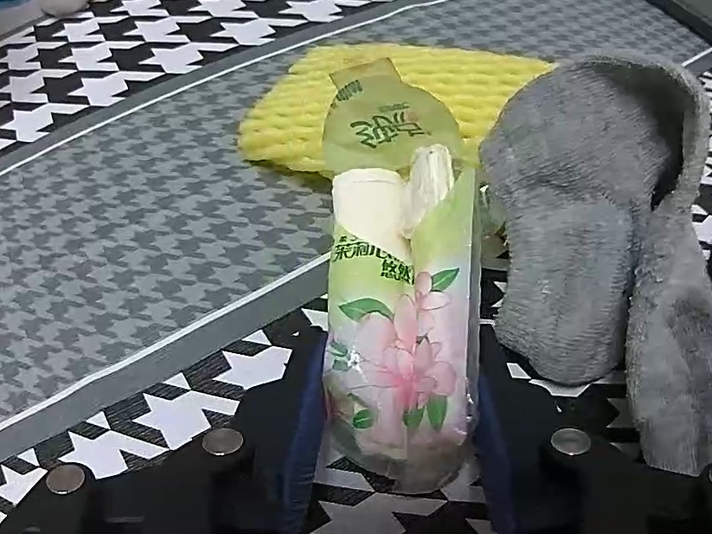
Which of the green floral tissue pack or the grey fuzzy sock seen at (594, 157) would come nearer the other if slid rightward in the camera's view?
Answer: the green floral tissue pack
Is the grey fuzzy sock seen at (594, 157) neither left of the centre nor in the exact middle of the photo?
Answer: yes
